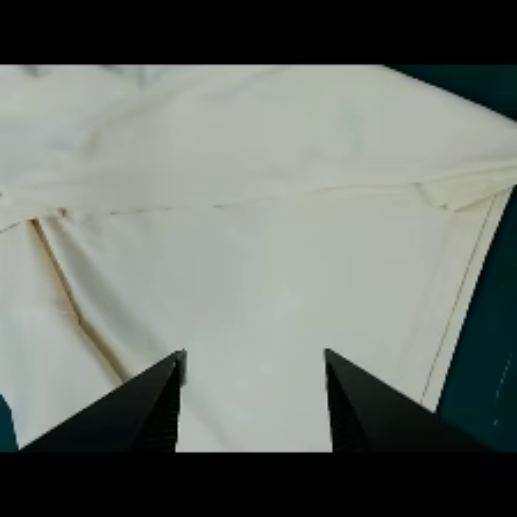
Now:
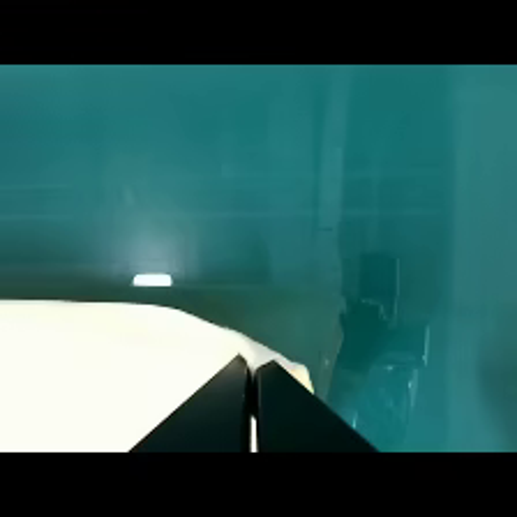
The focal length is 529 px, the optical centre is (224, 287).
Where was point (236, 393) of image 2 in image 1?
on the gripper
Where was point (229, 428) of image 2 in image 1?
on the gripper
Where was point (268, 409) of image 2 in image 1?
on the gripper
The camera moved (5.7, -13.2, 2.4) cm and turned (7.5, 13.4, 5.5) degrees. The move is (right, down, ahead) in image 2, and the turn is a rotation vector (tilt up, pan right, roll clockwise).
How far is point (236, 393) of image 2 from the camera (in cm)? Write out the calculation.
Same point in image 1: it moves with the camera, so can't triangulate
Estimated depth ≈ 13.2 cm
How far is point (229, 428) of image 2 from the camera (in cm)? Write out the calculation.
Same point in image 1: it moves with the camera, so can't triangulate
Estimated depth ≈ 11.3 cm
